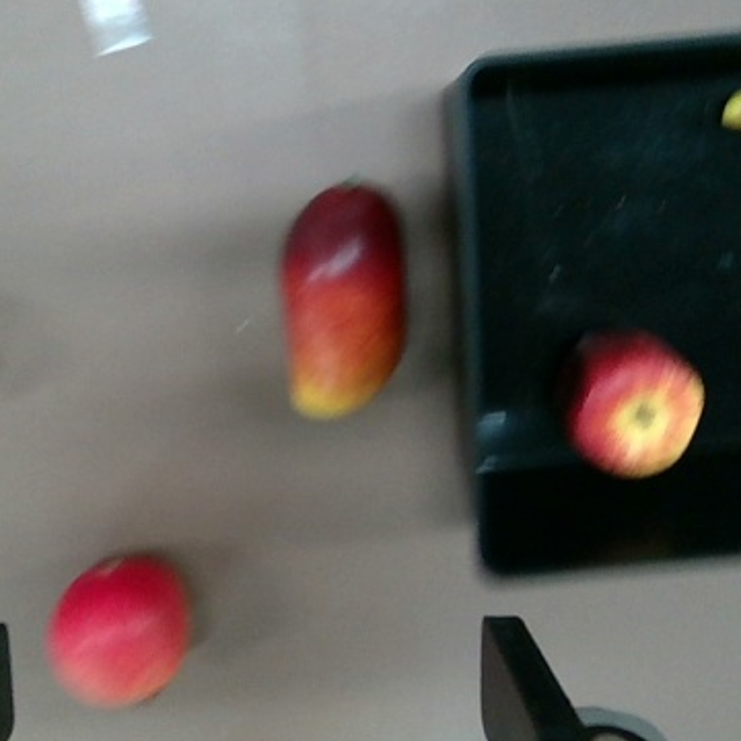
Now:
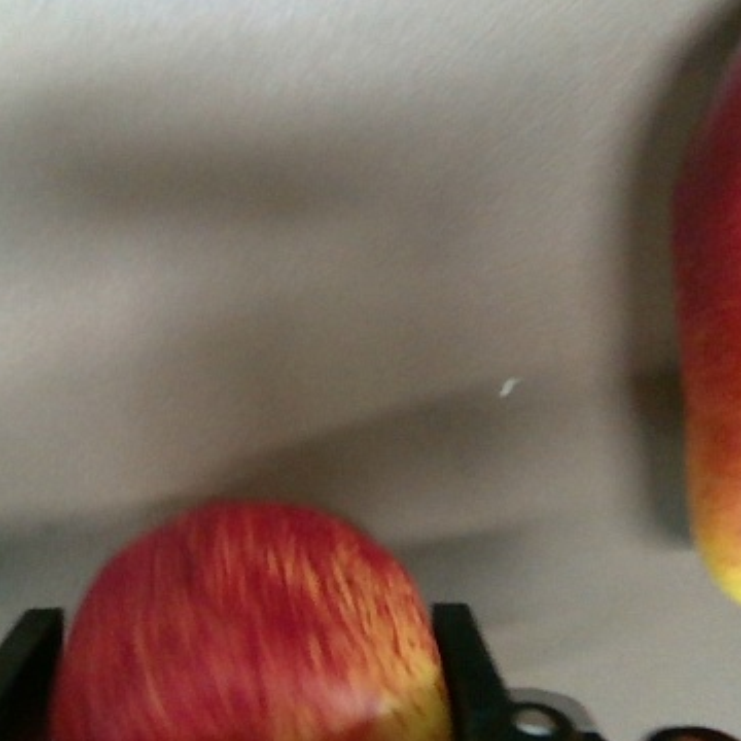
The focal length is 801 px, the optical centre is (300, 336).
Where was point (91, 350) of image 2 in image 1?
[95, 288]
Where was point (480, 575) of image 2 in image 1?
[232, 398]
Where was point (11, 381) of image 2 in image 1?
[66, 295]
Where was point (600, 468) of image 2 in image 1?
[278, 360]
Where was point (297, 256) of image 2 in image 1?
[167, 265]
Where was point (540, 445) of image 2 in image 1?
[254, 347]
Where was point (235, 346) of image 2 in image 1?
[144, 294]
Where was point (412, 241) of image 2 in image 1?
[207, 265]
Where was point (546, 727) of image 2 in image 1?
on the gripper
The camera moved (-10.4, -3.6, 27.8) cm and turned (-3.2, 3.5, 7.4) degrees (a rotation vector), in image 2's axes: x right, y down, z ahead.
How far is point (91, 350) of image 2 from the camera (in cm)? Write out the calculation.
Same point in image 1: (95, 288)
Lens distortion: small
Without the rotation = (95, 288) rotated by (3.2, -3.5, -7.4) degrees = (34, 272)
Parallax in y = 272 − 350 = -78 px
Pixels from centre = 272 − 336 = -64 px
Depth = (focal length × move down − pixels from centre × move ahead) / parallax = (801 × (-3.6) − (-64) × 27.8) / (-78) = (-2883.6 − (-1779.2)) / (-78) = -1104.4 / (-78) = 14.2 cm
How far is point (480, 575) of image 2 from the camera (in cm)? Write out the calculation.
Same point in image 1: (232, 398)
Lens distortion: small
Without the rotation = (232, 398) rotated by (3.2, -3.5, -7.4) degrees = (189, 365)
Parallax in x = 189 − 480 = -291 px
Pixels from centre = 189 − 300 = -111 px
Depth = (focal length × move right − pixels from centre × move ahead) / parallax = (801 × (-10.4) − (-111) × 27.8) / (-291) = (-8330.4 − (-3085.8)) / (-291) = -5244.6 / (-291) = 18.0 cm
